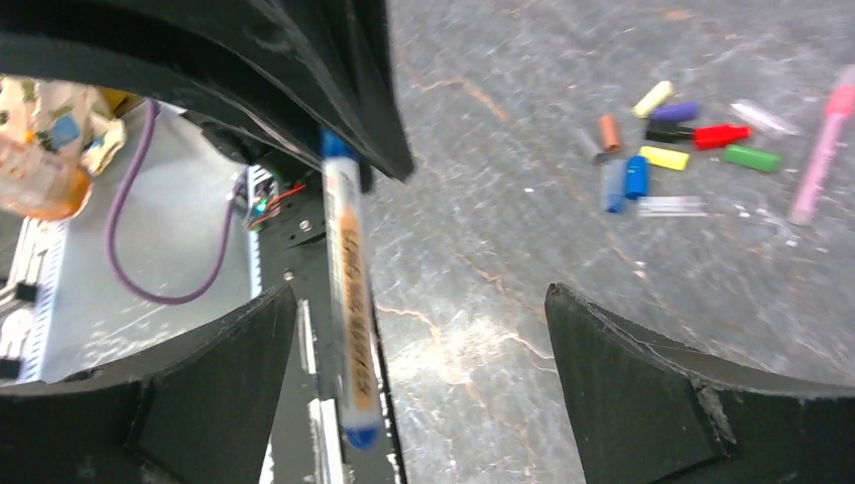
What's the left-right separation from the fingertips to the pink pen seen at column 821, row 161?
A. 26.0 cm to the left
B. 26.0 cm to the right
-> B. 26.0 cm to the right
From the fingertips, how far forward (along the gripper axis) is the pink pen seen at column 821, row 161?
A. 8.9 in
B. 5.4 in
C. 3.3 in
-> B. 5.4 in
